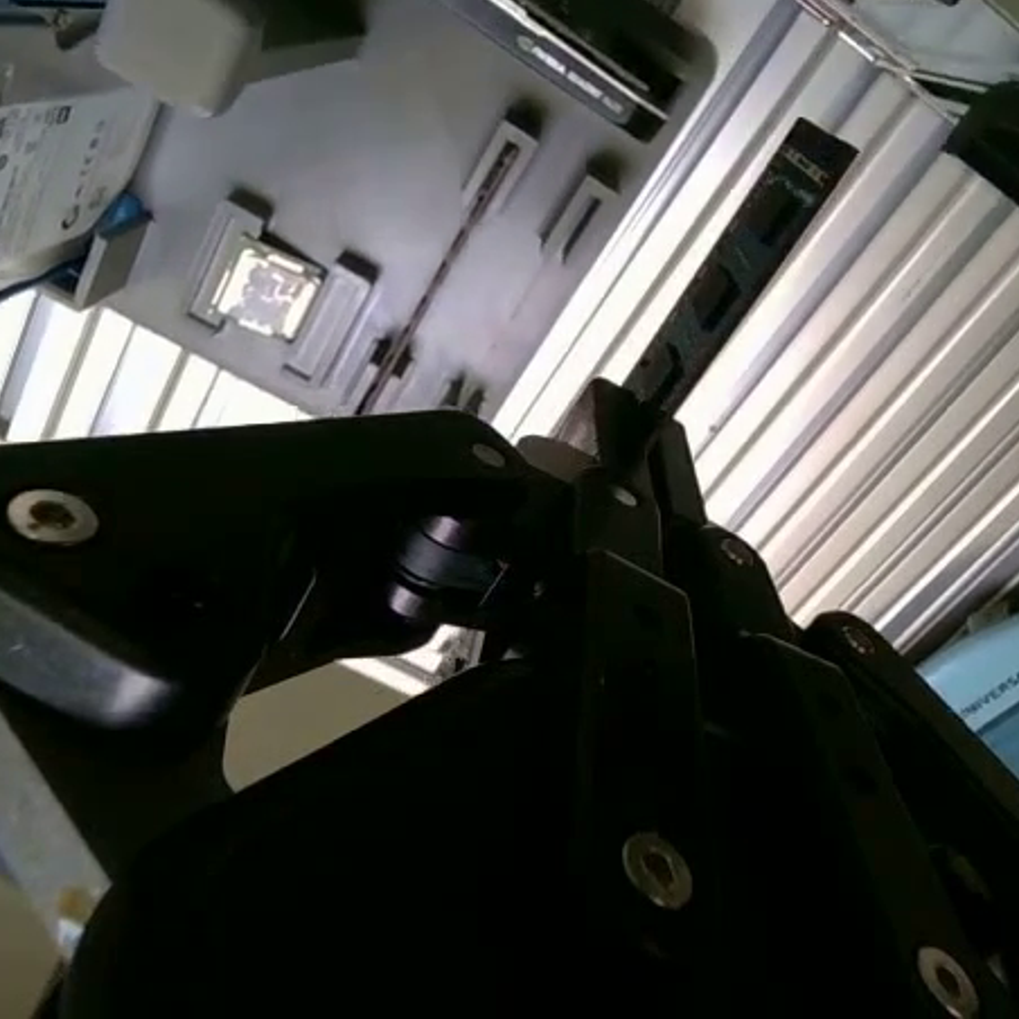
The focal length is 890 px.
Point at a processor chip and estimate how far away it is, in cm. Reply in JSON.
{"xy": [267, 287], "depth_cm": 36.0}
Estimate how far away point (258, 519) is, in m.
0.083
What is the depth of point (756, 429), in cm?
40.7
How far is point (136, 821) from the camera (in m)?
0.065
